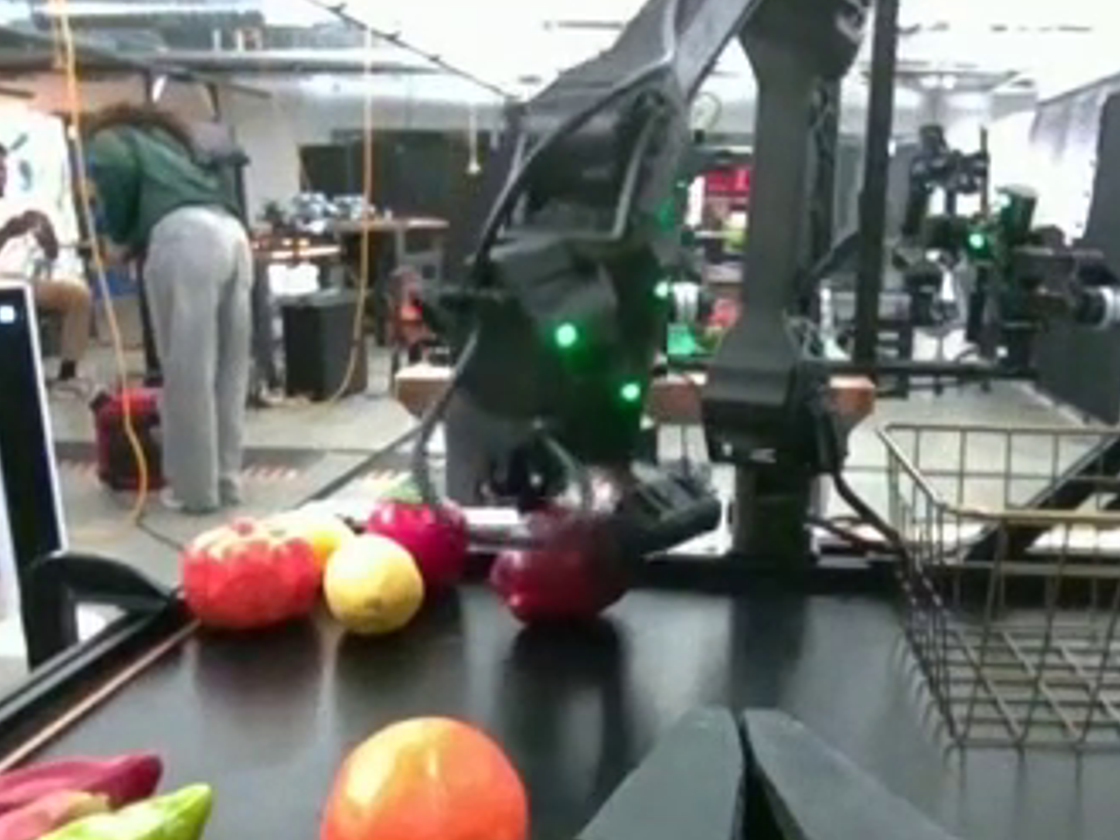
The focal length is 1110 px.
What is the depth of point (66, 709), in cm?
55.6
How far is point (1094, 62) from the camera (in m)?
4.256
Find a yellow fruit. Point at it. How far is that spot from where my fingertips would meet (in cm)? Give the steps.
Where the fingertips would meet: at (750, 768), depth ≈ 11.0 cm
Yellow fruit: at (372, 576), depth ≈ 65.1 cm
Ahead = object depth - fingertip depth = 65.1 - 11.0 = 54.1 cm
Right of the fingertips ≈ -17.2 cm
Down from the fingertips ≈ -1.8 cm
Distance = √(ahead² + right² + down²) = √(54.1² + (-17.2)² + (-1.8)²) = 56.8 cm
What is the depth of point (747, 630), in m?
0.684
